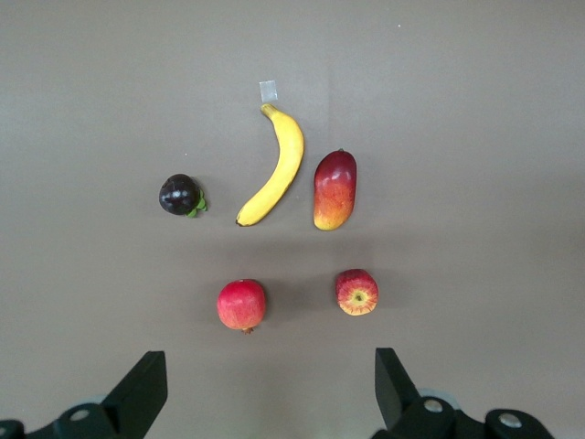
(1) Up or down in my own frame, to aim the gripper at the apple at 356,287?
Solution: down
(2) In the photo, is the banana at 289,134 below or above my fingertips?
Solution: above
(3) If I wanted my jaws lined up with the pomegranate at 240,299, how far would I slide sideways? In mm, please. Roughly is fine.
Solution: 73 mm to the left
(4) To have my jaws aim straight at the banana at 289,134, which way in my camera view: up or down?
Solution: up
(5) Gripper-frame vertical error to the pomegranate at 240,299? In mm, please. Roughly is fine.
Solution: 86 mm down
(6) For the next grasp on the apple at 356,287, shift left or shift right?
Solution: right
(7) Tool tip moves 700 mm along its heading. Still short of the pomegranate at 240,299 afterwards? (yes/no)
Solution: no
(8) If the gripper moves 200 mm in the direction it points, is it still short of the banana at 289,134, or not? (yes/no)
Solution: yes
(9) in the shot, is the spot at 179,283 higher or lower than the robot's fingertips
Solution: higher
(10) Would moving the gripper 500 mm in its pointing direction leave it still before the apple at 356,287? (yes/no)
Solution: no
